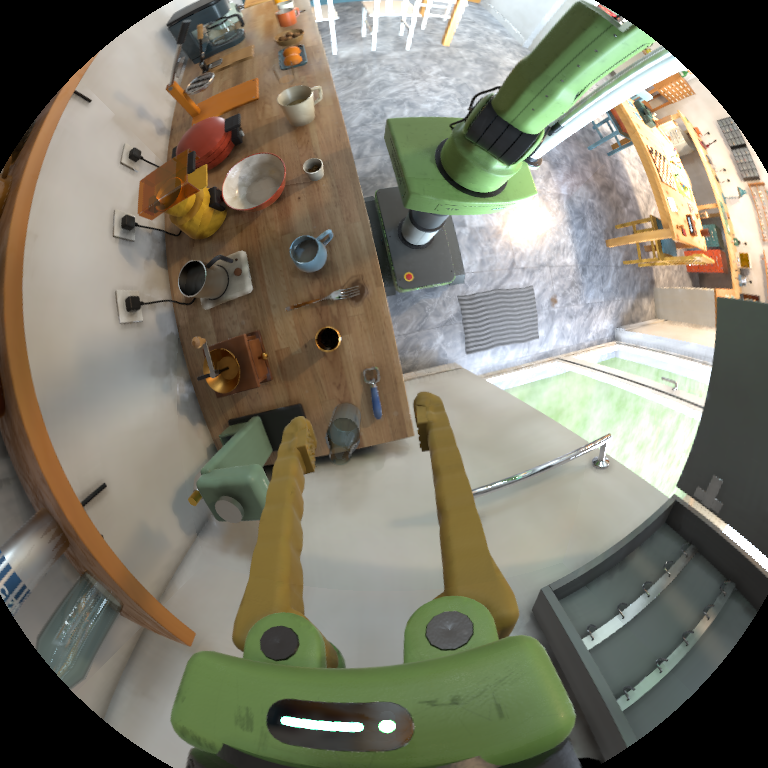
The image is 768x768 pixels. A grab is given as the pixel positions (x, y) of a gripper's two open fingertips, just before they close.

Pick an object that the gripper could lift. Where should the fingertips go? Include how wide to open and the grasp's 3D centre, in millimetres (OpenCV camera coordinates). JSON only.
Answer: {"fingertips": [[309, 247], [332, 259]], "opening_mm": 63, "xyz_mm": [-143, -295, 534]}

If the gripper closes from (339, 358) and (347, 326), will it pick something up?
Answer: No

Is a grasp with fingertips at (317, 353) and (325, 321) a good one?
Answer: Yes

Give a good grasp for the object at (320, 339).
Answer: [[319, 325], [335, 352]]

